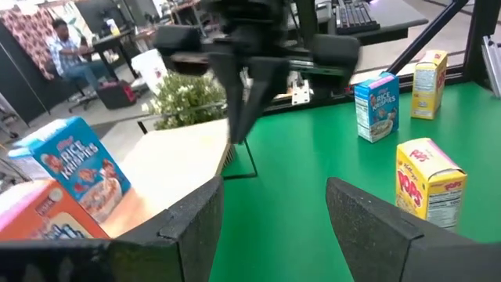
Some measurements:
Sideways move to line up with the blue cardboard box seen at <82, 172>, please. I need it in m. Roughly is fine.
I'd say 0.22m left.
What's the remaining forward stroke to the blue cardboard box seen at <82, 172>? I need it in m. Roughly is fine.
Around 0.18m to go.
